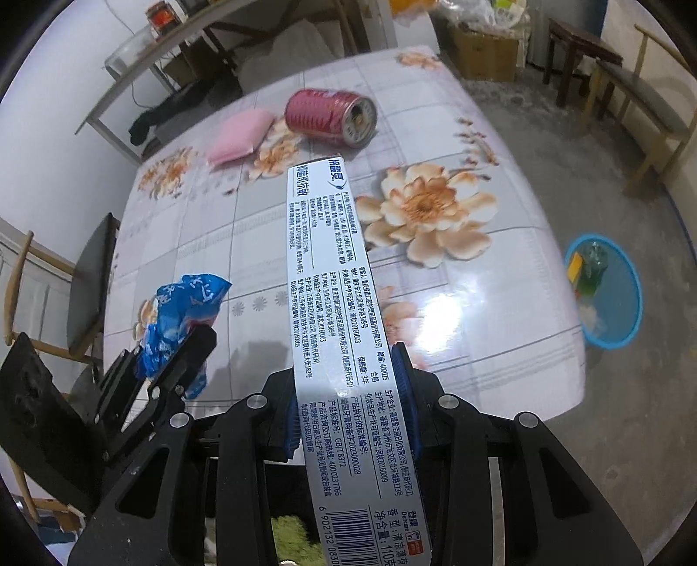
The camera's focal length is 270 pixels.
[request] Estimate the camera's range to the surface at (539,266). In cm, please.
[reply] 18.3
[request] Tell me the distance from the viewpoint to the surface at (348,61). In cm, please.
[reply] 37.7
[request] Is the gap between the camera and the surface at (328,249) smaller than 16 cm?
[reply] Yes.
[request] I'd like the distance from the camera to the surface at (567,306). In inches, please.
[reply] 6.8
